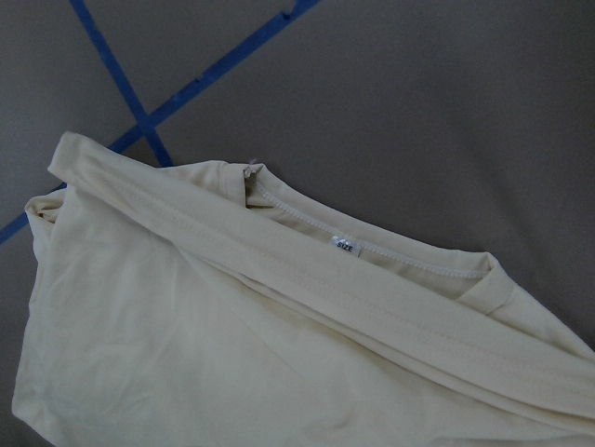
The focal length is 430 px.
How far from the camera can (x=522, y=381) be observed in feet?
0.81

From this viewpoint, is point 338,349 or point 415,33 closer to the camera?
point 415,33

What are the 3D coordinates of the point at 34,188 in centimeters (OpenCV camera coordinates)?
(-21.6, -2.7, 35.1)

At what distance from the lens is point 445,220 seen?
260 millimetres

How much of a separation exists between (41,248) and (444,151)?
30.1cm

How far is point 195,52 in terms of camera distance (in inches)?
11.70

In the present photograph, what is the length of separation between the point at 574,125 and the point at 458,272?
103 millimetres

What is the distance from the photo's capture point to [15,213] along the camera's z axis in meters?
0.36

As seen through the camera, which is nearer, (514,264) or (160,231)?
(514,264)

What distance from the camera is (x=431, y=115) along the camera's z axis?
0.26 m

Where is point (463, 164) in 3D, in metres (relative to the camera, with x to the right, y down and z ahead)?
(0.098, -0.034, 0.255)

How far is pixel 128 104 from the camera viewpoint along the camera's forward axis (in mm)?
318

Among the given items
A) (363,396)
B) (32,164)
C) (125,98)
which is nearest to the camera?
(363,396)

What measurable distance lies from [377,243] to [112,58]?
235mm

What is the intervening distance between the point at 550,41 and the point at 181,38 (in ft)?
0.76

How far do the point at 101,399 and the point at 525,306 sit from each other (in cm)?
30.7

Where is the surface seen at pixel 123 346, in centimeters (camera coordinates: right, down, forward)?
(-13.2, 9.4, 32.3)

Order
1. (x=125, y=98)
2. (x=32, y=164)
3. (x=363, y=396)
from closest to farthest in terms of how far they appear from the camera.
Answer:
1. (x=363, y=396)
2. (x=125, y=98)
3. (x=32, y=164)

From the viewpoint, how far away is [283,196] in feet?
0.94

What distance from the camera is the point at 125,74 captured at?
0.32 meters

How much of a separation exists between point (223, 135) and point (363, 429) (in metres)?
0.22

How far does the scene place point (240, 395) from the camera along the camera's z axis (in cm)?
30.2

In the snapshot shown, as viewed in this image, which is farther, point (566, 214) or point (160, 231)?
point (160, 231)
